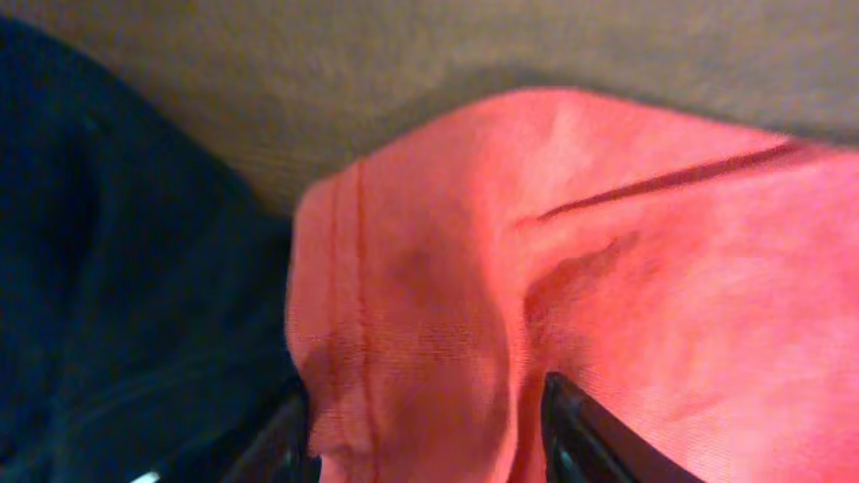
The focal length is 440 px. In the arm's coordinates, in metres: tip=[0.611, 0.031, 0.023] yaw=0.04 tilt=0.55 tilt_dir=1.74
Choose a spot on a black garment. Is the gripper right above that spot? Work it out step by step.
Black garment: pixel (148, 368)
Where the gripper would land: (426, 393)
Error right in the picture ~ -0.061 m
Error up in the picture ~ 0.004 m
Picture right, in the arm's axes = (cos(yaw), sin(yaw)) = (cos(0.04), sin(0.04)) = (0.999, 0.040)
Picture up, in the arm's axes = (-sin(yaw), cos(yaw)) = (-0.040, 0.999)
Move = error right * picture right + error up * picture up = -0.061 * (0.999, 0.040) + 0.004 * (-0.040, 0.999) = (-0.061, 0.002) m
Target = tip + move = (0.611, 0.031) + (-0.061, 0.002) = (0.550, 0.033) m
Length of the move = sqrt((-0.061)**2 + 0.002**2) = 0.061 m
Lined up (within 0.02 m)? 0.061 >= 0.02, so no
